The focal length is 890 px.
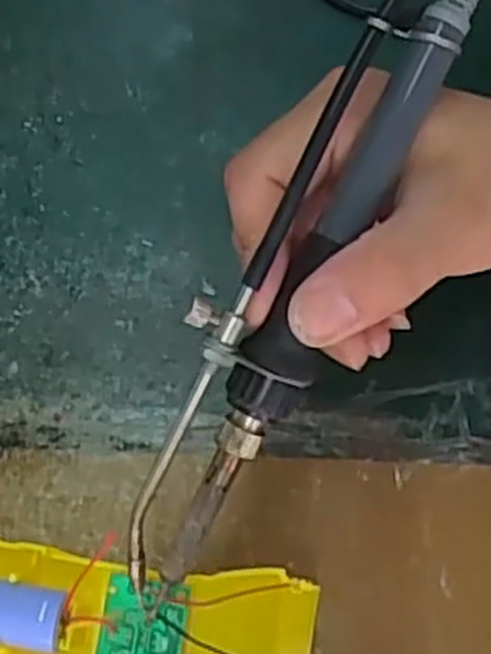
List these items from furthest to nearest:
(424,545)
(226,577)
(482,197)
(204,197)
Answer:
(204,197) → (424,545) → (226,577) → (482,197)

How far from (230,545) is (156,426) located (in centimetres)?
4.8

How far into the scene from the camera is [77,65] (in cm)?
34.6

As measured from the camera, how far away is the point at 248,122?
1.136 ft

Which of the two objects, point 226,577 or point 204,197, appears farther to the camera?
point 204,197

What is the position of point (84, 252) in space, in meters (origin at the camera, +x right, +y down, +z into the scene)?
(-0.061, -0.029, 0.332)

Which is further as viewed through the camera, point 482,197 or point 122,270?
point 122,270

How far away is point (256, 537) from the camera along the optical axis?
30.7 centimetres

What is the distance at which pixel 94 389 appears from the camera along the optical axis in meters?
0.32

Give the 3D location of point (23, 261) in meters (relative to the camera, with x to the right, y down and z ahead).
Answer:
(-0.084, -0.025, 0.330)

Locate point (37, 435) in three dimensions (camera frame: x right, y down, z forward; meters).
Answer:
(-0.073, 0.038, 0.313)

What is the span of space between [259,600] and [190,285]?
11.5cm

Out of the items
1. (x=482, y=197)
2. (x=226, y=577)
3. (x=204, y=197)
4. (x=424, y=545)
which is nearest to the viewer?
(x=482, y=197)

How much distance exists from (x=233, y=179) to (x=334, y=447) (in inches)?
4.64

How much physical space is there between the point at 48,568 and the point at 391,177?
158 mm

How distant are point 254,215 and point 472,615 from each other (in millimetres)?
155

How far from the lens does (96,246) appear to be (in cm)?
33.3

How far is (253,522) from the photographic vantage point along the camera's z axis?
12.10 inches

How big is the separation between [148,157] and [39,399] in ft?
0.33

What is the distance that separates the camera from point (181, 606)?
0.897 ft

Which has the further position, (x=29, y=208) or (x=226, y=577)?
(x=29, y=208)

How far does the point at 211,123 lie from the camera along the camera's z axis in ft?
1.13

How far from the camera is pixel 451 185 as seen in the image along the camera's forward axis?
0.24 metres
